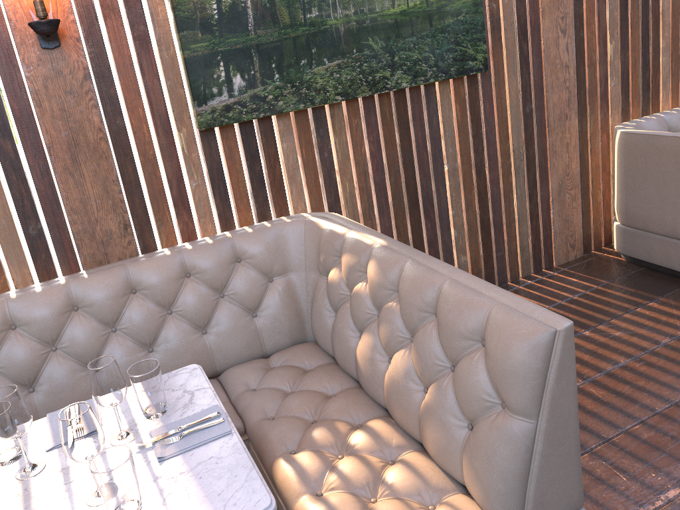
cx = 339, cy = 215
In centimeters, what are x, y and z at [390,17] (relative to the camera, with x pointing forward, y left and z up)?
(297, -26, 100)

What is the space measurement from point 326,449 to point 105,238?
1.38 meters

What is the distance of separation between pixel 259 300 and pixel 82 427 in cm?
140

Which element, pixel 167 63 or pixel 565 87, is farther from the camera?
pixel 565 87

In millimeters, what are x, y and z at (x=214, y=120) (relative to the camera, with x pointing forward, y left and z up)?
(2696, 574, 435)

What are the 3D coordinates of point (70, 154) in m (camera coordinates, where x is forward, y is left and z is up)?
(2.52, 1.16, 0.26)

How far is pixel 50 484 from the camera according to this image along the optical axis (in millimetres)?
1512

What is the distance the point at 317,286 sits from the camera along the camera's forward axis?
2.73 meters

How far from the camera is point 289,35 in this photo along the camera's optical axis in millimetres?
2765

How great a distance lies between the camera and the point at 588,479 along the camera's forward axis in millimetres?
2124

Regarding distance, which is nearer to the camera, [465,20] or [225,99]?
[225,99]

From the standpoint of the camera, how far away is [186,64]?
2.60 m

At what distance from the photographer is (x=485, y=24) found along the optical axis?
3298 millimetres

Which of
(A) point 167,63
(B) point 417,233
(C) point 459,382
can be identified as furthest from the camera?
(B) point 417,233

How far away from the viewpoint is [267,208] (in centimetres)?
296

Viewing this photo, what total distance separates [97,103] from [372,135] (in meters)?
1.36

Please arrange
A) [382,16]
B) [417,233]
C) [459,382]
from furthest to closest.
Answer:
[417,233], [382,16], [459,382]

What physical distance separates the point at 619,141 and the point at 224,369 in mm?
2689

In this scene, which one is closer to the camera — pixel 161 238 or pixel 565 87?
pixel 161 238

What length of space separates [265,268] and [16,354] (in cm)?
107

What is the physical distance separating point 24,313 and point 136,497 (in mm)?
1345

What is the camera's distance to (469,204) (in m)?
3.50

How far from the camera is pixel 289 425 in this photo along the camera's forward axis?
2179 millimetres
